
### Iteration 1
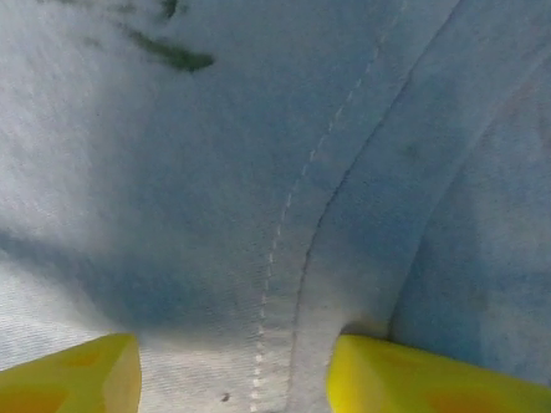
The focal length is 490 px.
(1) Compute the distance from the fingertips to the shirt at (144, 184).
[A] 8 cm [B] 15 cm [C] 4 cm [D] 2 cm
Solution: [C] 4 cm

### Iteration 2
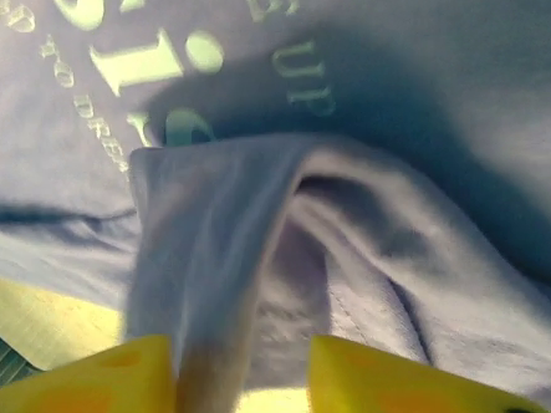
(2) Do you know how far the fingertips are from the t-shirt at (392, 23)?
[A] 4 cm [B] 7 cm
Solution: [B] 7 cm
